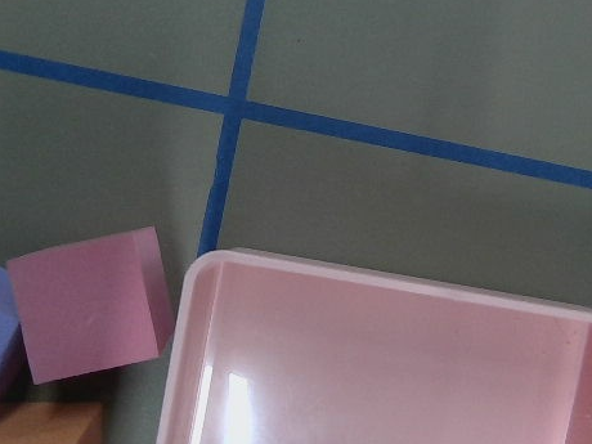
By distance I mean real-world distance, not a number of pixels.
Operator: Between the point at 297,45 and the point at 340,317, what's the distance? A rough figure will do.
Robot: 16 cm
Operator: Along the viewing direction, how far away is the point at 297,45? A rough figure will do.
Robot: 33 cm
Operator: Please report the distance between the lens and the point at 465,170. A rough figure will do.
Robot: 34 cm
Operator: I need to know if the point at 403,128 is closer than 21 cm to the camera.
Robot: Nope
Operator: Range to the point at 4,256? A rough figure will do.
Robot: 33 cm
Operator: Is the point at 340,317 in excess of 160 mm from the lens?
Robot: Yep
